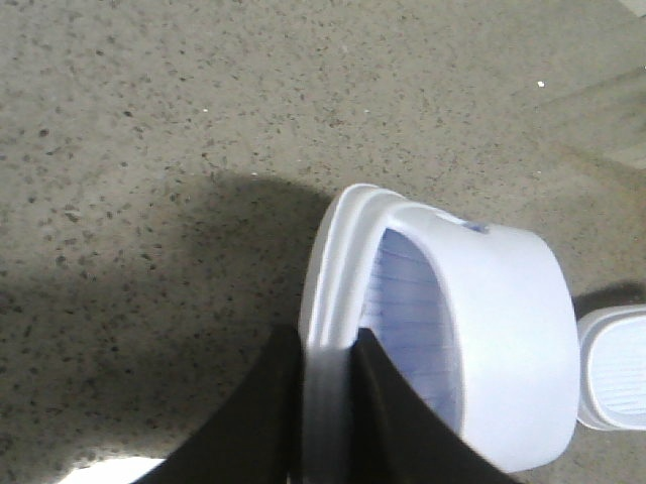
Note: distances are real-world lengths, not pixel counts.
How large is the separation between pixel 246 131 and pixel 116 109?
0.177 feet

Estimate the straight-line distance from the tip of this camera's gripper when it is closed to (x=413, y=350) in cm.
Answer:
6.8

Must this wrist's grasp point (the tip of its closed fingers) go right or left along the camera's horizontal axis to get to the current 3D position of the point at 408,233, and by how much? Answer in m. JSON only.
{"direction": "right", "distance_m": 0.024}

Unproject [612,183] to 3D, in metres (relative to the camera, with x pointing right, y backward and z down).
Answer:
(0.269, -0.468, -0.036)

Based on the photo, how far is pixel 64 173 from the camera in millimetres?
166

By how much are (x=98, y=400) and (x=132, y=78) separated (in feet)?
0.375

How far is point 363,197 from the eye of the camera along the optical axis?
0.136 metres

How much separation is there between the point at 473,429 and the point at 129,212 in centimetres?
13.1

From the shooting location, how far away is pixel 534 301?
6.03 inches

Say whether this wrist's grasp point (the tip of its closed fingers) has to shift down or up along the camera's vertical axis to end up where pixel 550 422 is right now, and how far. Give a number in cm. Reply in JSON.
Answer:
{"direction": "down", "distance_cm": 2.8}

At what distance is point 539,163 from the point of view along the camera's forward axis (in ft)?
1.256

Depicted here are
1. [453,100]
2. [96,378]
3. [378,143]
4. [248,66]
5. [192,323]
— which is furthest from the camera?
[453,100]

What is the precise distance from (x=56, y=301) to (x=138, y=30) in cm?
10.6

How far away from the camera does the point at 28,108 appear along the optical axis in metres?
0.163

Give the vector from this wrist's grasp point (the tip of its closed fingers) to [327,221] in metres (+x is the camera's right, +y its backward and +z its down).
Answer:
(0.001, -0.011, -0.033)

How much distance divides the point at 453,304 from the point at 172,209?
0.110 meters

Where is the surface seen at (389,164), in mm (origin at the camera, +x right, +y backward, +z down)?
(36, -272, -31)

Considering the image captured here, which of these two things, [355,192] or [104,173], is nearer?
[355,192]

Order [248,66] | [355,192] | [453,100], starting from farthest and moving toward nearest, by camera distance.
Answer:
1. [453,100]
2. [248,66]
3. [355,192]

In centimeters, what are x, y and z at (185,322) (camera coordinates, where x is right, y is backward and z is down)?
(-5.1, -18.3, 3.7)

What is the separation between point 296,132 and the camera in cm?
23.4

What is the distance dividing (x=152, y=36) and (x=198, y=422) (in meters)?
0.147

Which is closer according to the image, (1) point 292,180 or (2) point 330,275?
(2) point 330,275

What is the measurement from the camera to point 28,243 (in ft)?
0.511

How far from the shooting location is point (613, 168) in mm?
475

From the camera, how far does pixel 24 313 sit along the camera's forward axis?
0.151 metres

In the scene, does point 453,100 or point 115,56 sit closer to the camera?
point 115,56
